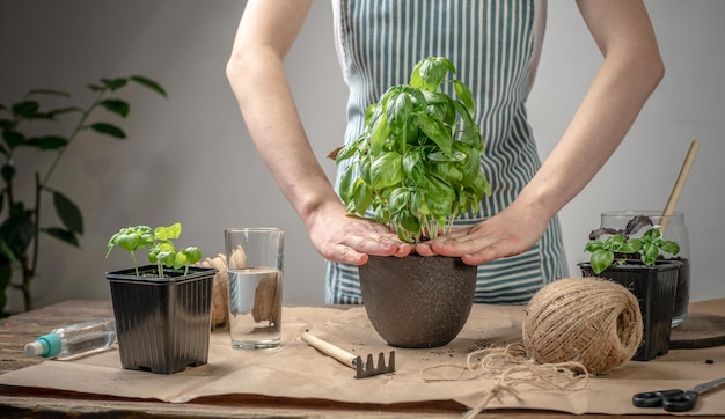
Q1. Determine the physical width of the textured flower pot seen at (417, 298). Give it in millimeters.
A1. Around 125 millimeters across.

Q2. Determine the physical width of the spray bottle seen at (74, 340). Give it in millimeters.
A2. Around 38 millimeters across.

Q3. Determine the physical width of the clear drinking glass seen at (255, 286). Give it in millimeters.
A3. Around 61 millimeters across.

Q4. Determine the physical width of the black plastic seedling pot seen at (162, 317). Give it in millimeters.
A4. Around 116 millimeters across.

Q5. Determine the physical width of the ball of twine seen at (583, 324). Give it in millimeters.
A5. Around 122 millimeters across.

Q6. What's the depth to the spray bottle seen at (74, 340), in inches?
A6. It's roughly 58 inches from the lens.

